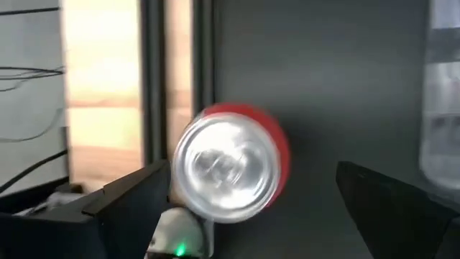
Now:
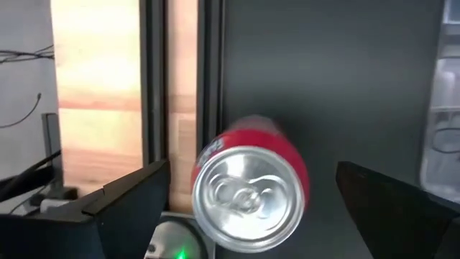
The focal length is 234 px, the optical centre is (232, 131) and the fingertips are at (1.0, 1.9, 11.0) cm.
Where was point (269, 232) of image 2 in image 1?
[251, 198]
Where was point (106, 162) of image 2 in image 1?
[111, 158]
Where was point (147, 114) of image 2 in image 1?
[147, 109]
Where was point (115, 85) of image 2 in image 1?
[119, 84]
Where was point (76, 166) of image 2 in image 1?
[83, 162]
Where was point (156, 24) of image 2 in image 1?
[154, 25]
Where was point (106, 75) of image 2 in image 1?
[111, 75]
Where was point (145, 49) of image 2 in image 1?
[144, 48]
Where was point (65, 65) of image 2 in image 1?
[74, 68]
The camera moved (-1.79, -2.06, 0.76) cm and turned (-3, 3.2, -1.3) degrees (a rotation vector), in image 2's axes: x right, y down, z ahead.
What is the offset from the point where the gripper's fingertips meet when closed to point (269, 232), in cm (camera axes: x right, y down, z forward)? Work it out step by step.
Same point in image 1: (251, 198)
Lens distortion: small
Without the rotation = (251, 198) rotated by (3, -3.2, 1.3) degrees = (236, 185)
Shift in y = 185 - 232 = -47 px
Pixels from centre = 185 - 131 = 54 px
Depth = (focal length * move down - pixels from centre * move ahead) / shift = (234 * (-2.06) - 54 * 0.76) / (-47) = (-482.04 - 41.04) / (-47) = -523.08 / (-47) = 11.1 cm
Right of the camera = (x - centre x) * depth / focal length = (269 - 232) * 11.1 / 234 = 1.8 cm
Down from the camera = (y - centre y) * depth / focal length = (232 - 131) * 11.1 / 234 = 4.8 cm
From the fingertips = (right, down, depth) - fingertips = (1.8, 4.8, 11.1) - (1.0, 1.9, 11.0) = (0.8, 2.9, 0.1) cm
Is that point where the fingertips would close? no
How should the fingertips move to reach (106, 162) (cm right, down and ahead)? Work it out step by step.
Same point in image 1: (111, 158)
Lens distortion: small
Without the rotation = (111, 158) rotated by (3, -3.2, 1.3) degrees = (94, 143)
Shift in y = 143 - 162 = -19 px
Pixels from centre = 143 - 131 = 12 px
Depth = (focal length * move down - pixels from centre * move ahead) / shift = (234 * (-2.06) - 12 * 0.76) / (-19) = (-482.04 - 9.12) / (-19) = -491.16 / (-19) = 25.9 cm
Right of the camera = (x - centre x) * depth / focal length = (106 - 232) * 25.9 / 234 = -13.9 cm
Down from the camera = (y - centre y) * depth / focal length = (162 - 131) * 25.9 / 234 = 3.4 cm
From the fingertips = (right, down, depth) - fingertips = (-13.9, 3.4, 25.9) - (1.0, 1.9, 11.0) = (-14.9, 1.5, 14.9) cm
Is that point where the fingertips would close? no
